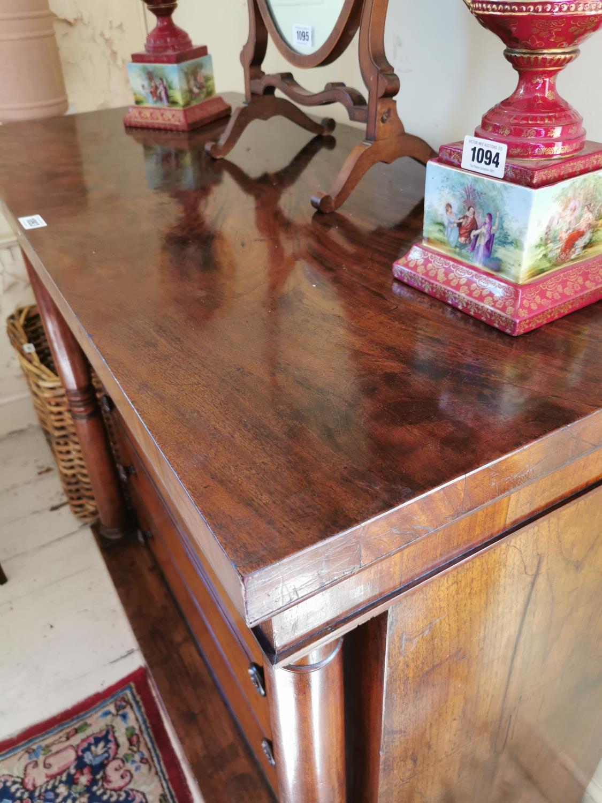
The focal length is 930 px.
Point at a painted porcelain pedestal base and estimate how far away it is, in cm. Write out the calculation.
Location: (173, 91)
Opposite edges: (131, 88), (228, 104)
Size in the image = sqrt((228 - 131)^2 + (104 - 88)^2) = 98 px
Real size: about 16.4 cm
Distance from the camera = focal length * real size / size in the image = 930 * 16.4 / 98 = 155.6 cm
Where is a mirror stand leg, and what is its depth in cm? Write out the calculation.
Location: (264, 112)
Opposite edges: (206, 143), (333, 120)
Size in the image = sqrt((333 - 206)^2 + (143 - 120)^2) = 129 px
Real size: about 19.6 cm
Distance from the camera = focal length * real size / size in the image = 930 * 19.6 / 129 = 141.3 cm
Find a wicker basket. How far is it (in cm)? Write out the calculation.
Location: (53, 408)
Opposite edges: (21, 307), (90, 522)
Size in the image = sqrt((90 - 21)^2 + (522 - 307)^2) = 226 px
Real size: about 45.0 cm
Distance from the camera = focal length * real size / size in the image = 930 * 45.0 / 226 = 185.2 cm
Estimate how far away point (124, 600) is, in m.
1.69
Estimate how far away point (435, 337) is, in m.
0.97
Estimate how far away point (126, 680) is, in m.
1.58
